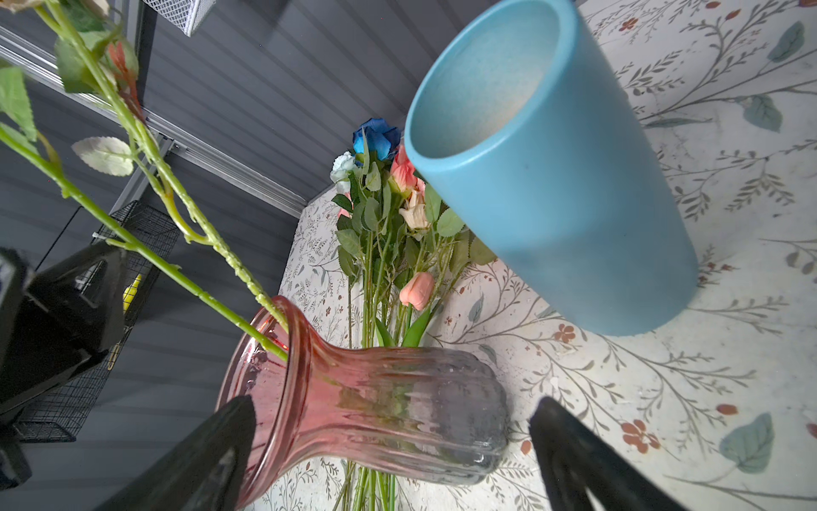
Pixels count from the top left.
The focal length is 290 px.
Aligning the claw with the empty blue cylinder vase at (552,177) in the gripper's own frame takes 5.4 cm right and 6.4 cm up.
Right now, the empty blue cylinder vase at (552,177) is 9.3 cm from the gripper tips.
